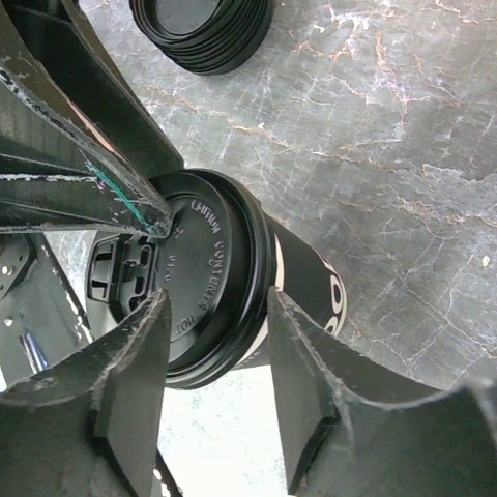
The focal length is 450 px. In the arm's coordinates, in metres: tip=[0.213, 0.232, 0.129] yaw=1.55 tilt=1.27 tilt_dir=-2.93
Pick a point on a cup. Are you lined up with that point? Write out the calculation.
Cup: at (229, 254)
Where the gripper would land if lowered vertically: (225, 302)
Offset right in the image ≈ 0.002 m
Offset up in the image ≈ 0.016 m
Image right, in the arm's axes = (cos(yaw), sin(yaw)) = (cos(1.55), sin(1.55)) = (0.021, 1.000)
Image up, in the arm's axes = (-sin(yaw), cos(yaw)) = (-1.000, 0.021)
Move = offset right × image right + offset up × image up = 0.002 × (0.021, 1.000) + 0.016 × (-1.000, 0.021) = (-0.016, 0.002) m
Target = tip + move = (0.213, 0.232) + (-0.016, 0.002) = (0.197, 0.234) m
Distance to move = √((-0.016)² + 0.002²) = 0.016 m
Lined up (within 0.02 m)? 0.016 < 0.02, so yes
